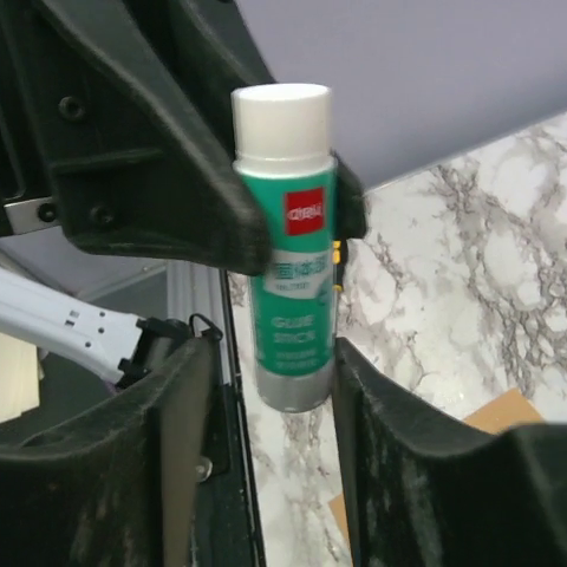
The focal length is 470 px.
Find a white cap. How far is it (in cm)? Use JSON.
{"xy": [282, 121], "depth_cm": 8.1}
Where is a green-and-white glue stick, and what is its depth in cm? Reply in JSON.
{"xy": [286, 162], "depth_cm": 8.4}
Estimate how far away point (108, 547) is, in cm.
6.9
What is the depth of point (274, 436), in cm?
52.6
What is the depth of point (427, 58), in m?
0.601
